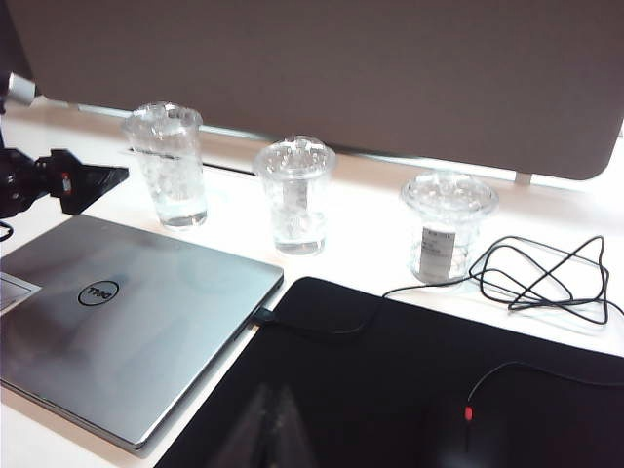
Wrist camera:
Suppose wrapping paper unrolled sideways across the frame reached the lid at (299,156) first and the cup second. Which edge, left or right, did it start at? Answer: right
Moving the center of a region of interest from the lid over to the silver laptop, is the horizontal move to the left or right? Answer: left
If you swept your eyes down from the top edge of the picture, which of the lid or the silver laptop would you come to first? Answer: the lid
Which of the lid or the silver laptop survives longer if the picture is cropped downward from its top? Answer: the silver laptop
